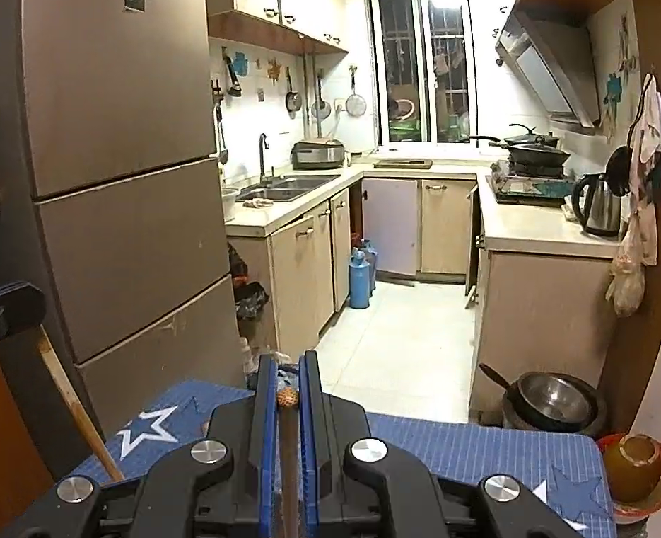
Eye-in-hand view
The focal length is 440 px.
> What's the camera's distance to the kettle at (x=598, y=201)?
132 centimetres.
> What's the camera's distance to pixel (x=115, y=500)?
6 centimetres.
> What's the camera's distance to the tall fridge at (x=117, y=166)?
82 centimetres.
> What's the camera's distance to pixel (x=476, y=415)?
167 centimetres.
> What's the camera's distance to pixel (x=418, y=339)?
233 centimetres.
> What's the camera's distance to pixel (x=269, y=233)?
164 centimetres.
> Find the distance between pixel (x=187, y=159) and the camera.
102 centimetres.
